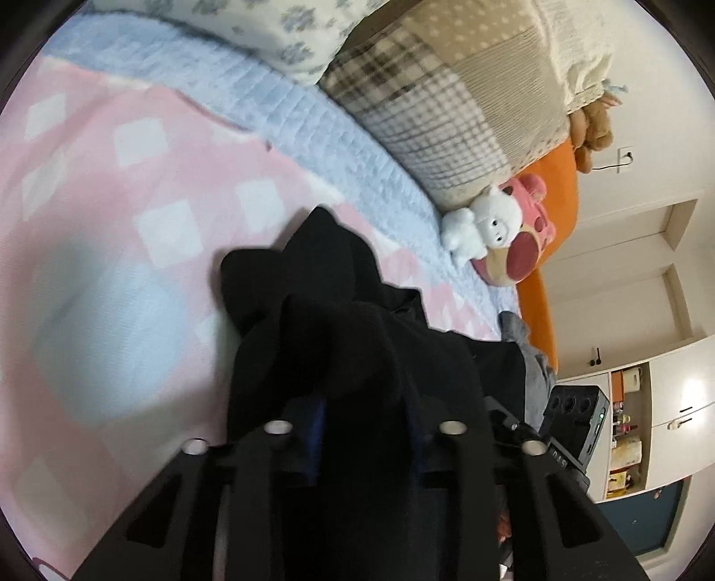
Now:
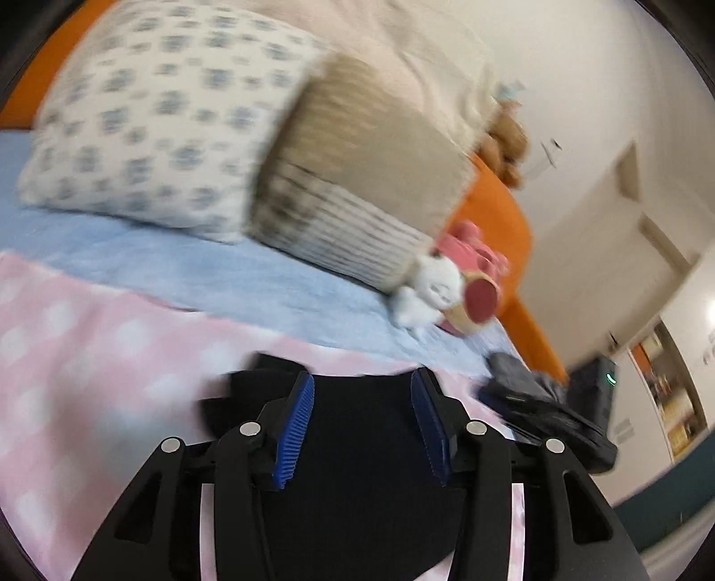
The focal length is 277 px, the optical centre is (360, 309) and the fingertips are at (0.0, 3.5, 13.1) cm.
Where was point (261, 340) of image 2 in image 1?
[324, 197]
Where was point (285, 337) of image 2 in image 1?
[349, 205]
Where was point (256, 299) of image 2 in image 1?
[319, 150]
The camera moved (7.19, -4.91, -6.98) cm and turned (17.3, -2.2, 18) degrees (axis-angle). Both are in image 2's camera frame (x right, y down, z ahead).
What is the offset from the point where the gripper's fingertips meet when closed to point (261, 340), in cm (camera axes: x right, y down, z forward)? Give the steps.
Same point in image 1: (324, 197)
Lens distortion: small
With the camera's turn undone = (324, 197) rotated by (-17.3, 2.2, -18) degrees = (319, 299)
Parallax in x = 319 − 261 = 58 px
Pixels from centre = 319 − 360 = -41 px
Depth = (focal length × move right − pixels from centre × move ahead) ÷ parallax = (277 × 7.19 − (-41) × (-6.98)) ÷ 58 = (1991.63 − 286.18) ÷ 58 = 1705.45 ÷ 58 = 29.4 cm
Right of the camera ≈ -11.1 cm
Down from the camera ≈ 3.5 cm
From the fingertips = (right, down, depth) − fingertips = (-11.1, 3.5, 29.4) − (0.0, 3.5, 13.1) = (-11.1, 0.0, 16.3) cm
If I closed now, would that point be between the fingertips? no
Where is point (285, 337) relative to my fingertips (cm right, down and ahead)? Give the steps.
Same point in image 1: (349, 205)
Lens distortion: small
With the camera's turn undone = (349, 205) rotated by (-17.3, 2.2, -18) degrees = (343, 298)
Parallax in x = 343 − 285 = 58 px
Pixels from centre = 343 − 360 = -17 px
Depth = (focal length × move right − pixels from centre × move ahead) ÷ parallax = (277 × 7.19 − (-17) × (-6.98)) ÷ 58 = (1991.63 − 118.66) ÷ 58 = 1872.97 ÷ 58 = 32.3 cm
Right of the camera ≈ -9.0 cm
Down from the camera ≈ 3.4 cm
From the fingertips = (right, down, depth) − fingertips = (-9.0, 3.4, 32.3) − (0.0, 3.5, 13.1) = (-9.0, -0.1, 19.2) cm
If I closed now, would that point be between the fingertips? no
